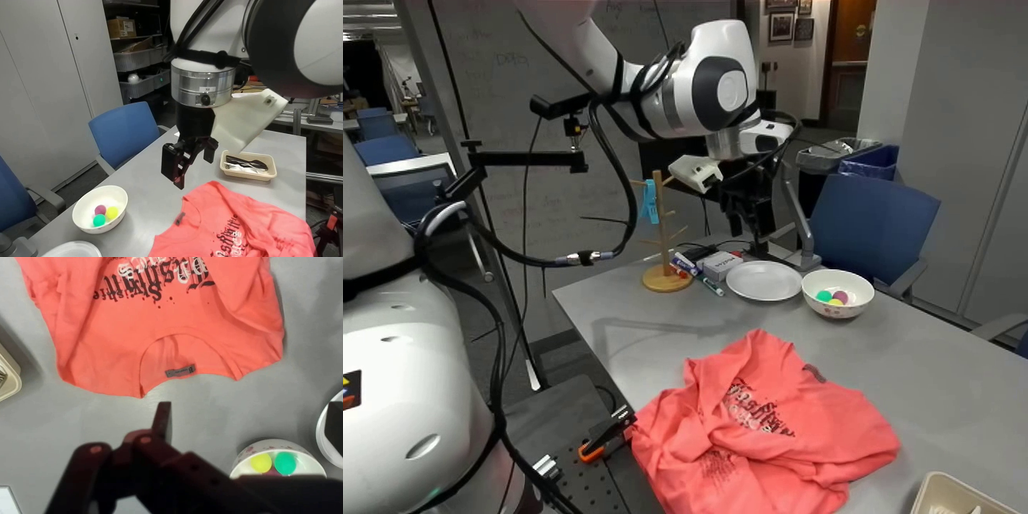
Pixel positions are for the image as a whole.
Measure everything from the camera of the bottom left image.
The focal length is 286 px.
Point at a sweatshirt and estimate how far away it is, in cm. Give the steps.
Pixel: (183, 318)
Edges: (42, 316), (281, 316)
Size in the image = 281 - 42 = 239 px
Actual size ~ 37.5 cm
Distance = focal length * actual size / size in the image = 286 * 37.5 / 239 = 44.9 cm
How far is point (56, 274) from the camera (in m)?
0.433
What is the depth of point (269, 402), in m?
0.529
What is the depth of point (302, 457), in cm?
52.1
